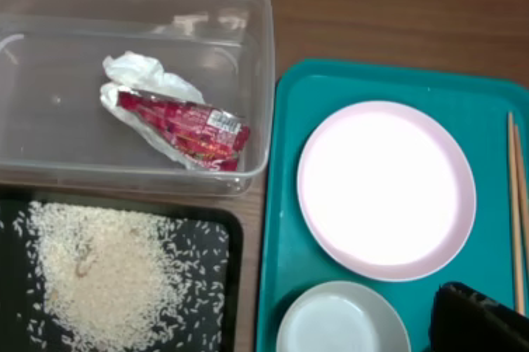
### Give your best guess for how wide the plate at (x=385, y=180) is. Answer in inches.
7.4

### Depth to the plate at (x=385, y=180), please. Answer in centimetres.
48.6

